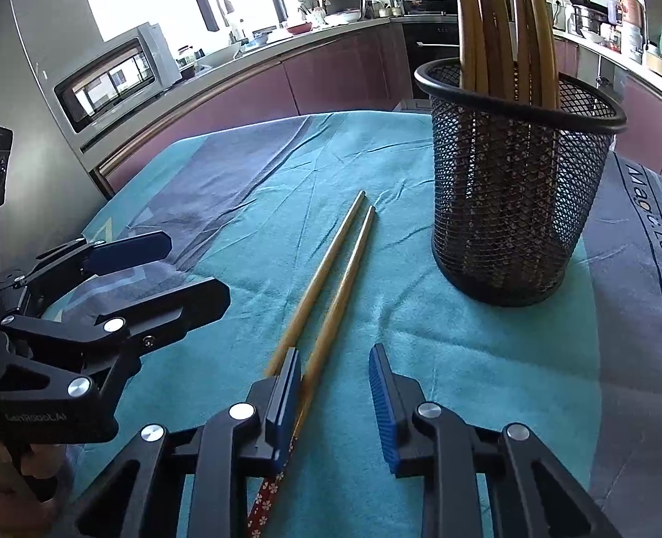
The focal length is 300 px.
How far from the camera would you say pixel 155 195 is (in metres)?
0.310

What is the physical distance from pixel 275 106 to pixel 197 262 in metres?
0.875

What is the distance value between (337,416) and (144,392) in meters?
0.115

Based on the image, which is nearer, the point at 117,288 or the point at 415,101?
the point at 117,288

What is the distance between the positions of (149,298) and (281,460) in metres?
0.071

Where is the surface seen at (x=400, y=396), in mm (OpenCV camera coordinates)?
(22, 40, 86)

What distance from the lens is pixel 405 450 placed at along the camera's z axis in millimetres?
65

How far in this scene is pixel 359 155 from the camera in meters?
0.244

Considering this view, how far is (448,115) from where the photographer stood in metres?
0.090

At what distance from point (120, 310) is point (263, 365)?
0.075 meters

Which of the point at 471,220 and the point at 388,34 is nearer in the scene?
the point at 471,220

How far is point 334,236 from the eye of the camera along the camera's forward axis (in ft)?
0.604

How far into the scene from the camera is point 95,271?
0.137 m

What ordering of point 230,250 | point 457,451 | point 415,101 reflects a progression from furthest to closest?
point 415,101, point 230,250, point 457,451

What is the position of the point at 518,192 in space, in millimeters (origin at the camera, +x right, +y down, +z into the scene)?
(65, -27, 87)

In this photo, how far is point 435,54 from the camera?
1.610 metres

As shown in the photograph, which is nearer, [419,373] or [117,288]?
[419,373]

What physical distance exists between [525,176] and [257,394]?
114 mm

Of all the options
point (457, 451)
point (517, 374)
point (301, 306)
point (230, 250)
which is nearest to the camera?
point (457, 451)

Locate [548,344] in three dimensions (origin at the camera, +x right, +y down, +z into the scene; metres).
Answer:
(0.101, 0.034, 0.108)

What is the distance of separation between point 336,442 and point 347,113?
0.305 meters

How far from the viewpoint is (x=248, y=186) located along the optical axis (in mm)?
253

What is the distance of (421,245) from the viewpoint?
166 mm
